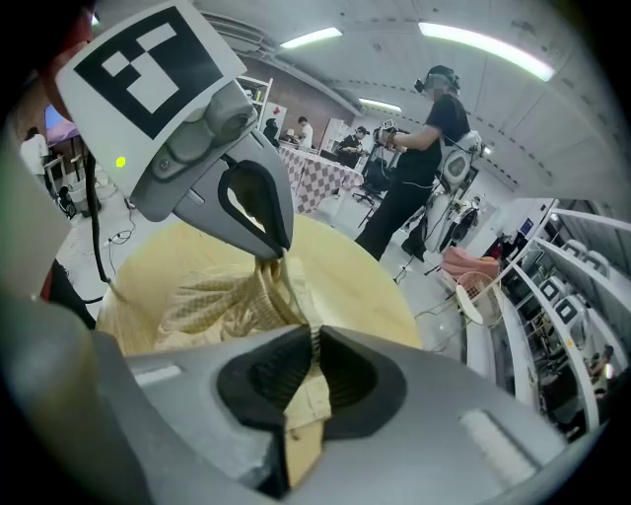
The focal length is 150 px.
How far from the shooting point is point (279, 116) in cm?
263.3

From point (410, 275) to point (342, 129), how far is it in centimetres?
504.1

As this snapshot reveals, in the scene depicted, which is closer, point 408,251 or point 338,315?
point 338,315

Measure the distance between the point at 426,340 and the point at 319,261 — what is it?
5.236ft

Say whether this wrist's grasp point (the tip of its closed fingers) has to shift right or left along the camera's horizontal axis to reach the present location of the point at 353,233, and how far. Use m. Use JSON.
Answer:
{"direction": "right", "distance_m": 0.576}

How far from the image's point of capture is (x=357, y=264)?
0.38 m

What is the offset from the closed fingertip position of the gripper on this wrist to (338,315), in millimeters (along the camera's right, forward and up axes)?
(46, 144, -60)

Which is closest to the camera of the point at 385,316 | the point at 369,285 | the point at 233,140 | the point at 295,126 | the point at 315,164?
the point at 233,140

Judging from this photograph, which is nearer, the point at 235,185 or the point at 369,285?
the point at 235,185

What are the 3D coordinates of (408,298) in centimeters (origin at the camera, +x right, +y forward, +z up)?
(108.3, 154.0, -54.9)

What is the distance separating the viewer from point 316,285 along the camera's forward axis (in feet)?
0.94

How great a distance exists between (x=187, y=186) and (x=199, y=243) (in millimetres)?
242

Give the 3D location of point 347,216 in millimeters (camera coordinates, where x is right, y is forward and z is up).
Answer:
(571, 2656, 648)

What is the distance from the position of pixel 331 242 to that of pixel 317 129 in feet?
17.75

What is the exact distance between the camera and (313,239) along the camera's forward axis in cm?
40.1

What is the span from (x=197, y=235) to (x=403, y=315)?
0.49 m

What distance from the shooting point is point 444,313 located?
151.1 cm

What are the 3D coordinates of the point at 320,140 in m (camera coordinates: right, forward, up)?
(0.154, 4.464, 3.874)

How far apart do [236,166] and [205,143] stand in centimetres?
3.0

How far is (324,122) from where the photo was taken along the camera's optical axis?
4028mm

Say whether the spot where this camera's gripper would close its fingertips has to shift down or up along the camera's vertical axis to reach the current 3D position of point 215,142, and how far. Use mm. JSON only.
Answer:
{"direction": "up", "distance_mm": 130}

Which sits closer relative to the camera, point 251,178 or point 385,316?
point 251,178

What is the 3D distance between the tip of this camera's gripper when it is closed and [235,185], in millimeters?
148

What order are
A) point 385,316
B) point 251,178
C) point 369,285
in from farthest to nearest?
point 369,285 > point 385,316 > point 251,178

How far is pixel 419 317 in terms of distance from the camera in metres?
1.36

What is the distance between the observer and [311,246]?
1.237ft

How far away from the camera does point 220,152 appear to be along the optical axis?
3.36 inches
